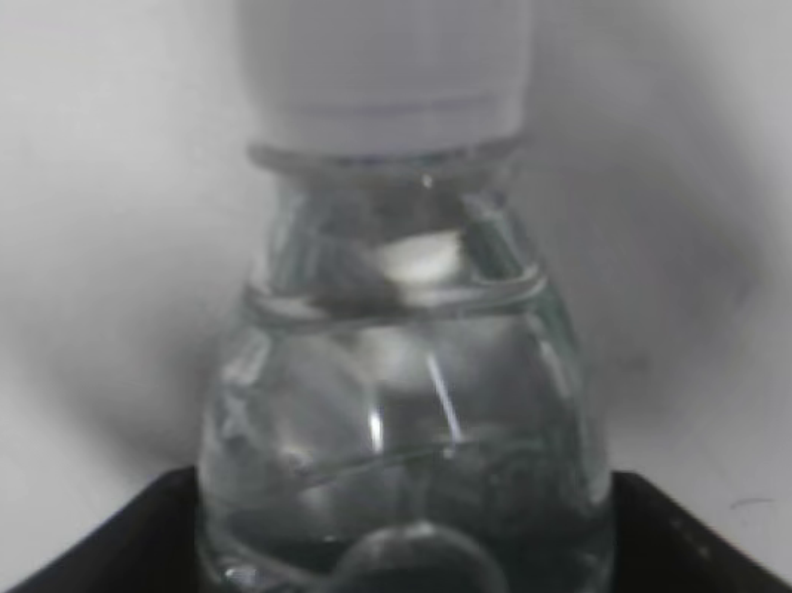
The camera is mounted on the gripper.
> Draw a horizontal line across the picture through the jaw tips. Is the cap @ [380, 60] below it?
No
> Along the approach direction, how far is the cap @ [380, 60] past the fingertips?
About 0.7 inches
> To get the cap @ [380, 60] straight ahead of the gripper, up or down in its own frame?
Up
